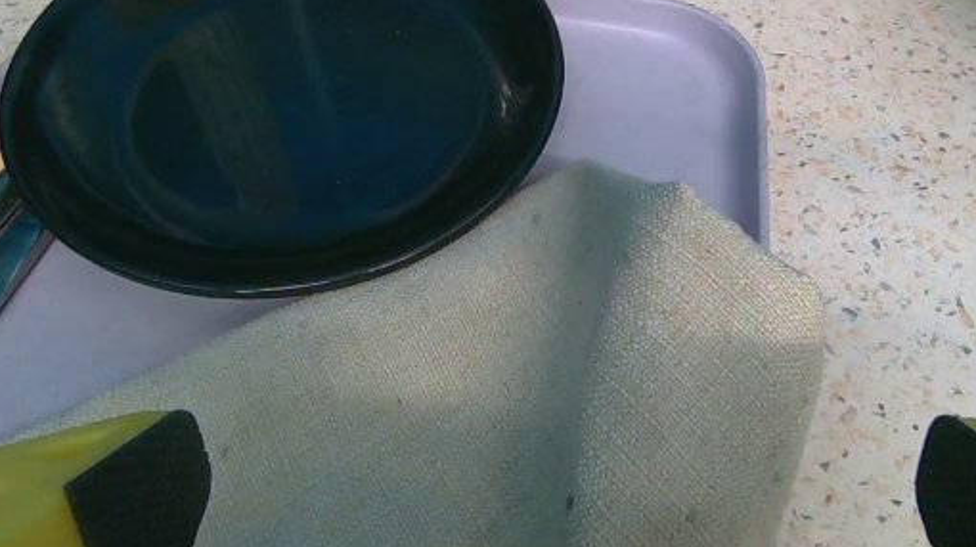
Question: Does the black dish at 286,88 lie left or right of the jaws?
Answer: Left

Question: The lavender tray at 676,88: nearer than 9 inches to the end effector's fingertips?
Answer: Yep

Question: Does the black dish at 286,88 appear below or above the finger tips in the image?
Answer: Above

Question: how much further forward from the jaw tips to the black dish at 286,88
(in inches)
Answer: 5.6 inches

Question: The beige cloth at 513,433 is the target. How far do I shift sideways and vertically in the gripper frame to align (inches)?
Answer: Left by 0.4 inches and down by 1.4 inches

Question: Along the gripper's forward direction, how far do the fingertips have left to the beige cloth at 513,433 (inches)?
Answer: 1.5 inches

